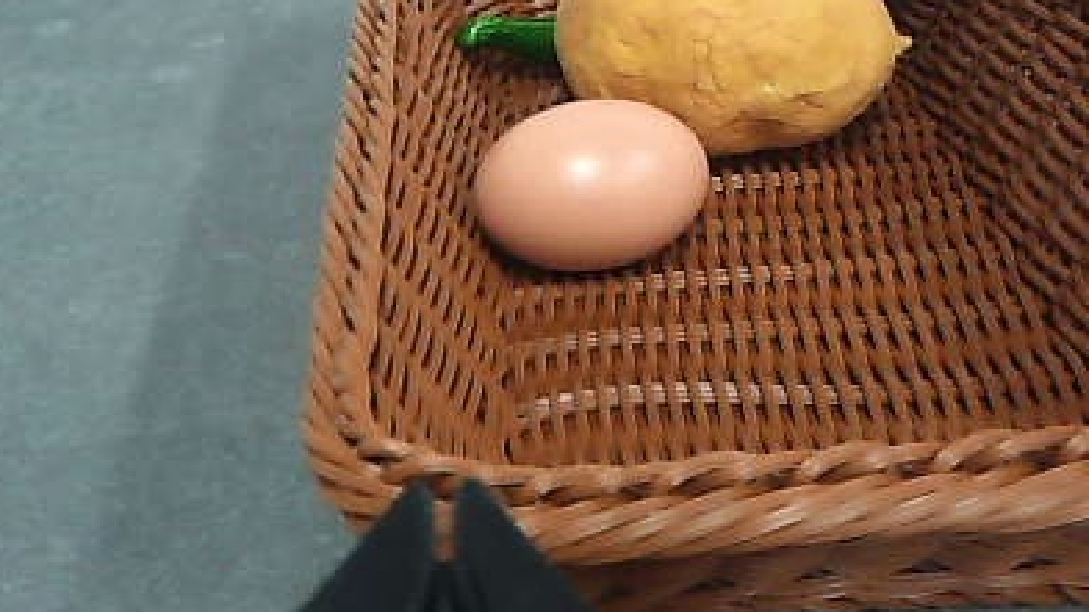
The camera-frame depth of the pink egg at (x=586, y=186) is 30.7 cm.
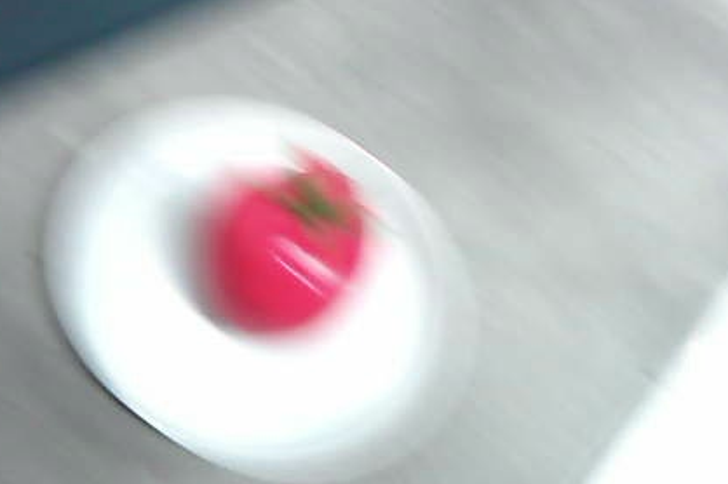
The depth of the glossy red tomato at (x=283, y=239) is 32.0 cm.
